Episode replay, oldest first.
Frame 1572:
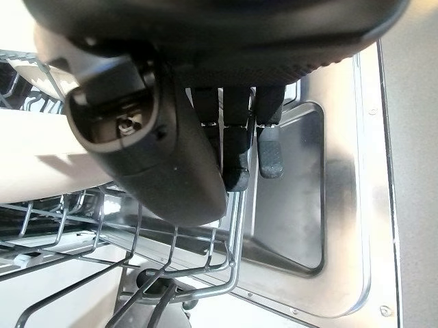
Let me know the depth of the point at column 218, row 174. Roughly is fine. about 9 cm
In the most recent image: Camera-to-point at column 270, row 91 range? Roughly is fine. about 11 cm
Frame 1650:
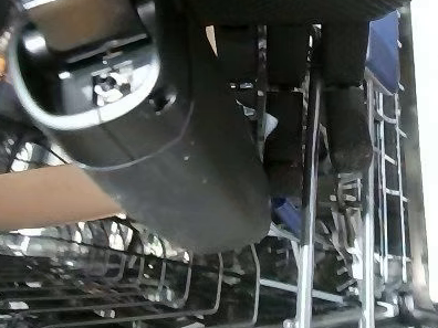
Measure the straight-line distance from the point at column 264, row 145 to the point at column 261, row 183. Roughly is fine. about 3 cm
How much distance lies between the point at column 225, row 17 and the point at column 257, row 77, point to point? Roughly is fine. about 7 cm
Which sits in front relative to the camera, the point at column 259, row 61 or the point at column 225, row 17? the point at column 225, row 17
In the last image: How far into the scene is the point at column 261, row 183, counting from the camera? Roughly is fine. about 10 cm
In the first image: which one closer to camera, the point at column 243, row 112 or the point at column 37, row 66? the point at column 243, row 112
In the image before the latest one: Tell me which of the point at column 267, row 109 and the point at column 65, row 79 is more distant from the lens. the point at column 65, row 79
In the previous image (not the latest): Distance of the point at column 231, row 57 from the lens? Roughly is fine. about 5 cm
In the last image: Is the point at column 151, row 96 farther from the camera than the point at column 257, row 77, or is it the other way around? the point at column 257, row 77
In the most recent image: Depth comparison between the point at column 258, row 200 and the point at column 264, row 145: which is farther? the point at column 264, row 145
